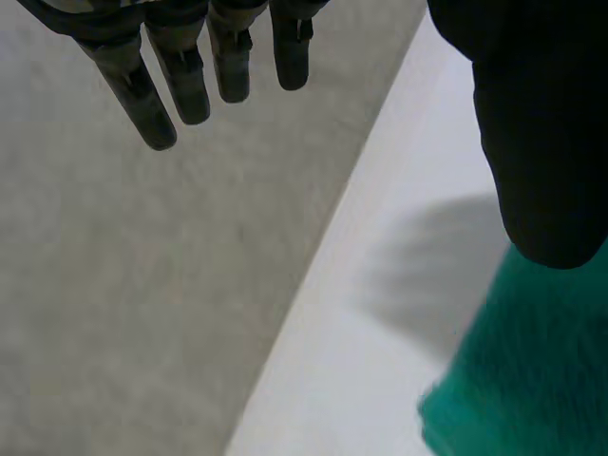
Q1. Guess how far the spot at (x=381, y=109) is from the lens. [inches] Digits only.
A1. 20.8

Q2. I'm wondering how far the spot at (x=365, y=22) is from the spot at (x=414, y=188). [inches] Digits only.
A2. 12.9

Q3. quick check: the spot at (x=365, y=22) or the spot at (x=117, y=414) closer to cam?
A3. spot at (x=117, y=414)

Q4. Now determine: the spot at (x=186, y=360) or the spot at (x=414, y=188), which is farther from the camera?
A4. spot at (x=186, y=360)

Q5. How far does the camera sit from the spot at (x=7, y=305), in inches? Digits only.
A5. 16.9

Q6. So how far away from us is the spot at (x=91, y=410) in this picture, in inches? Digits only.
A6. 17.6

